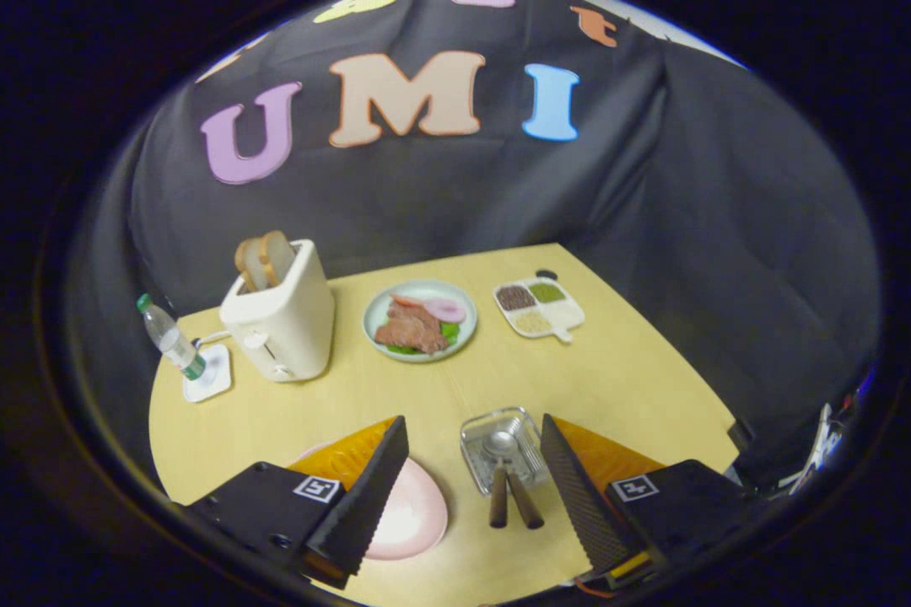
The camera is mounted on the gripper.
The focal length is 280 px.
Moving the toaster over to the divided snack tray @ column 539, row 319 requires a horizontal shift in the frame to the right.
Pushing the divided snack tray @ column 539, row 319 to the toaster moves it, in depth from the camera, closer
